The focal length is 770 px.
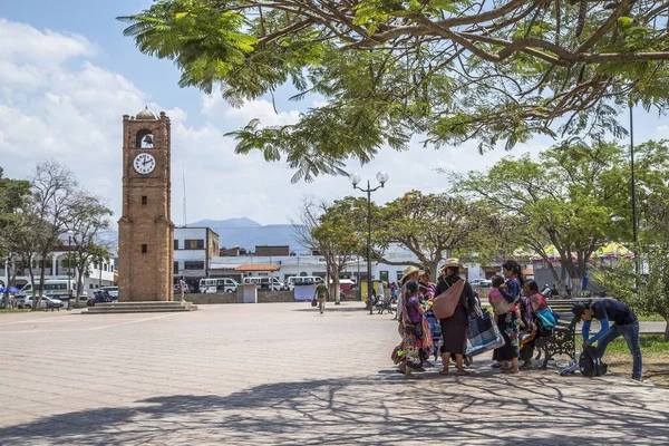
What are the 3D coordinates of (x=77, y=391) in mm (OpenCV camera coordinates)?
(-3126, 2054, 9352)

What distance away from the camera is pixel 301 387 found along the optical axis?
9398 mm

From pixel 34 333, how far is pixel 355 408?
17104mm

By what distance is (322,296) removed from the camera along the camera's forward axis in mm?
33594

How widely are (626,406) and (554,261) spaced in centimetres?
3963

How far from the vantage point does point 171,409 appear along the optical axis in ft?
25.8

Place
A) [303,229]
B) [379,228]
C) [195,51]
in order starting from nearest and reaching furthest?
[195,51] < [379,228] < [303,229]

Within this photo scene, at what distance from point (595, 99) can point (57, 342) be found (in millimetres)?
13815

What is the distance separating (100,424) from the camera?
7094 mm

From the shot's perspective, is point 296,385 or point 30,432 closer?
point 30,432

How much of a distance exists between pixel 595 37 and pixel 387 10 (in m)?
2.14

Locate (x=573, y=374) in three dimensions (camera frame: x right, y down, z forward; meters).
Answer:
(3.22, 2.04, 10.36)

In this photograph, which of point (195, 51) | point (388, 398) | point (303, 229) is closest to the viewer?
point (195, 51)

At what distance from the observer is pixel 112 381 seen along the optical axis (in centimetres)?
1027

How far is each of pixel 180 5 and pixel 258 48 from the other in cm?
179

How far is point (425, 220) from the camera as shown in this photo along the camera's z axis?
117ft

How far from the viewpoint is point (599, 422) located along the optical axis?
6844 millimetres

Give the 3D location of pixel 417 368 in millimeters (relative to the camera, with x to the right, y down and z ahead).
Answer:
(1112, 1948, 10297)

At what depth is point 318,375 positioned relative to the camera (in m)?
10.7

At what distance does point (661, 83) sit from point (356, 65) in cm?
340

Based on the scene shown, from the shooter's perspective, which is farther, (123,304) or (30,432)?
(123,304)

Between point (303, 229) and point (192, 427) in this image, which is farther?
point (303, 229)

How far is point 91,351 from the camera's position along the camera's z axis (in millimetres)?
15297
